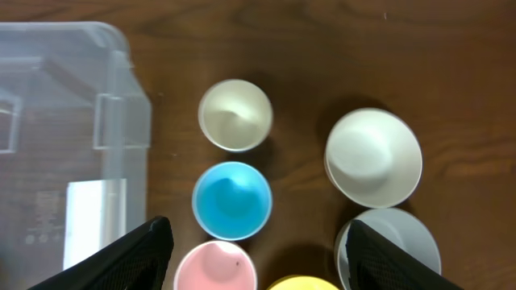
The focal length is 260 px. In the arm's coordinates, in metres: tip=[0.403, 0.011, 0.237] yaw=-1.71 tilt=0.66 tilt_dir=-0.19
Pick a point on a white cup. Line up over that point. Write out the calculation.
White cup: pixel (235, 108)
Going straight down, the gripper lands at: (248, 215)
Error right in the image ≈ -0.018 m
Error up in the image ≈ 0.131 m
Image right, in the arm's axes = (cos(yaw), sin(yaw)) = (cos(-1.71), sin(-1.71)) = (-0.139, -0.990)
Image up, in the arm's axes = (-sin(yaw), cos(yaw)) = (0.990, -0.139)
Move = error right × image right + error up × image up = -0.018 × (-0.139, -0.990) + 0.131 × (0.990, -0.139) = (0.132, 0.000) m
Goal = tip + move = (0.403, 0.011) + (0.132, 0.000) = (0.535, 0.011) m
Distance to move = √(0.132² + 0.000²) = 0.132 m
Already lined up (within 0.02 m)? 0.132 ≥ 0.02, so no
